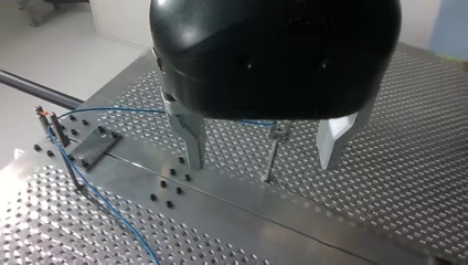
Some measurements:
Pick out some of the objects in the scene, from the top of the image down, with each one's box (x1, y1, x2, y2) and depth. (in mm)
1. thin metal rod: [0, 70, 83, 110], 757 mm
2. metal bracket: [70, 126, 123, 171], 605 mm

